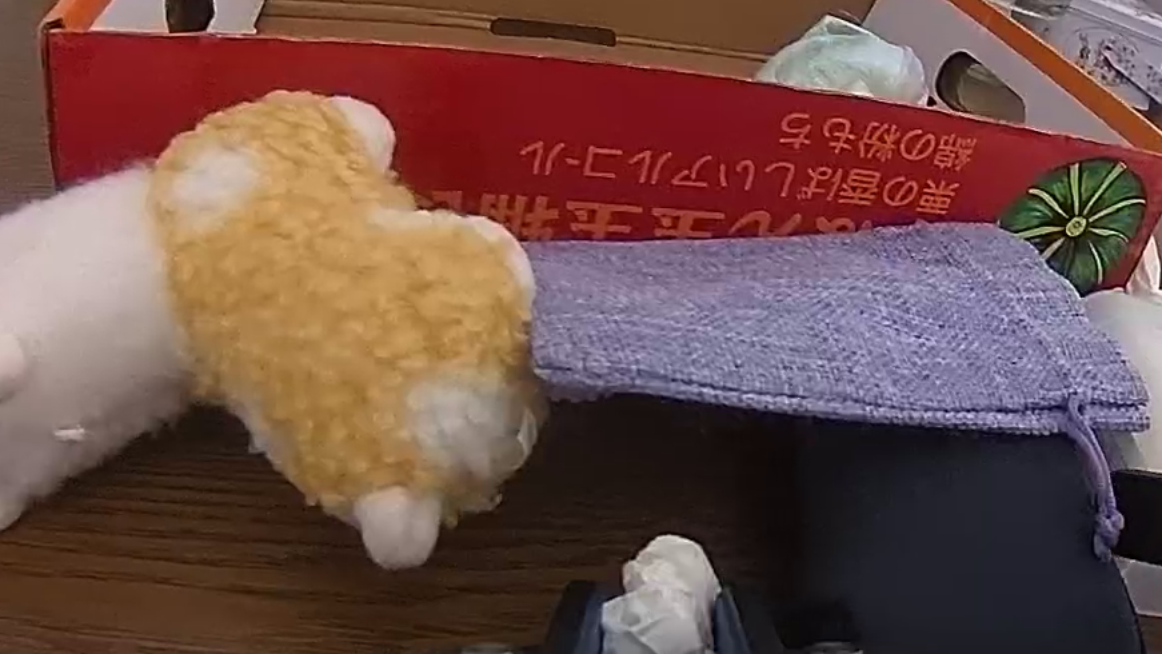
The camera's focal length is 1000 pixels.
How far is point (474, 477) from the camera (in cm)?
16.3
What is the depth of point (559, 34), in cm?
43.3
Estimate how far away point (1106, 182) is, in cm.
27.7
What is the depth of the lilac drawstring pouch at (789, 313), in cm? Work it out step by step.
Real span ≈ 14.6 cm
Opposite edges: (544, 243), (1146, 417)
Span in the image = √((1146 - 544)² + (417 - 243)²) = 627 px
Distance from the camera = focal length · real span / span in the image = 1000 · 14.6 / 627 = 23.3 cm
